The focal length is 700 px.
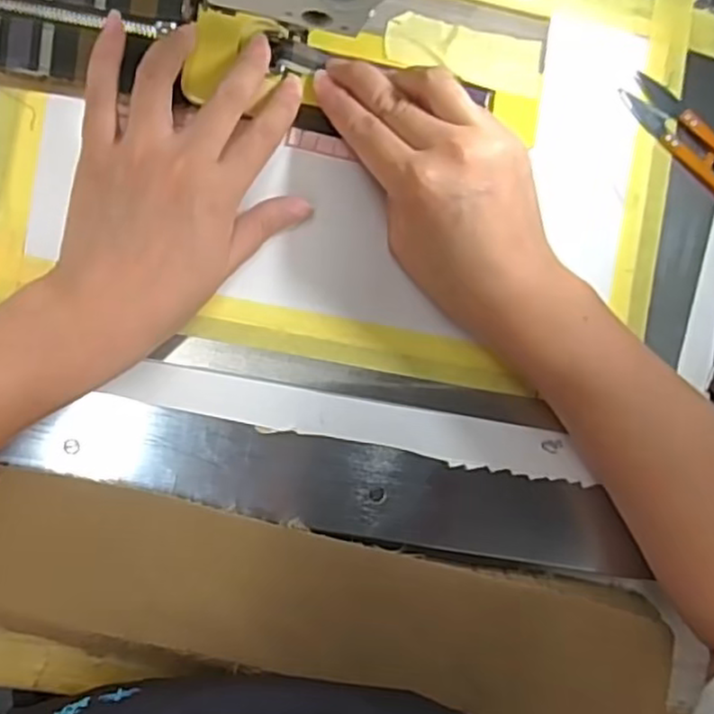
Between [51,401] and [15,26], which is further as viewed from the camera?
[15,26]

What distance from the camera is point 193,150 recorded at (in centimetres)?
31.9

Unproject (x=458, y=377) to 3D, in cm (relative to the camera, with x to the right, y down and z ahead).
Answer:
(5.4, 1.2, 38.5)

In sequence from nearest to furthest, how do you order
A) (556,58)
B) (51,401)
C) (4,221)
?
(51,401), (4,221), (556,58)

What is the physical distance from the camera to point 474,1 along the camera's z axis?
1.303 feet

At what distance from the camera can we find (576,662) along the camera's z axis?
379mm

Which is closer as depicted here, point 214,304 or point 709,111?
point 214,304

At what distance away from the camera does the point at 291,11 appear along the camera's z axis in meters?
0.285

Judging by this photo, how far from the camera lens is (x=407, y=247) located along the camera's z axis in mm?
346

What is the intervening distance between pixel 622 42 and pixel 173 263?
0.288 m

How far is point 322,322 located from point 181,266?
0.279 feet

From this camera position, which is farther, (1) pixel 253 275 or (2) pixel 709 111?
(2) pixel 709 111

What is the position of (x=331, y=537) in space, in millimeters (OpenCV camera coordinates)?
(-14, 93, 358)

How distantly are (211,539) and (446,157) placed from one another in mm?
214

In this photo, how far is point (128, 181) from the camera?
30.8 cm

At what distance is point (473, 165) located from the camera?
0.327 m

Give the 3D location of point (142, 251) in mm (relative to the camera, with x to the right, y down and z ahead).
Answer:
(-96, -47, 305)

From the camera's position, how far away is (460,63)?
38.8cm

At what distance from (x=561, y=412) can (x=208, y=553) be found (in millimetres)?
191

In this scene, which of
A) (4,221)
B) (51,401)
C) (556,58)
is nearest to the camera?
(51,401)

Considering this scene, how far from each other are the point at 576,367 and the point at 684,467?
0.069 metres

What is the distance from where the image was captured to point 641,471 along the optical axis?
1.177 feet

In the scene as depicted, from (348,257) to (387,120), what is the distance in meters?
0.071
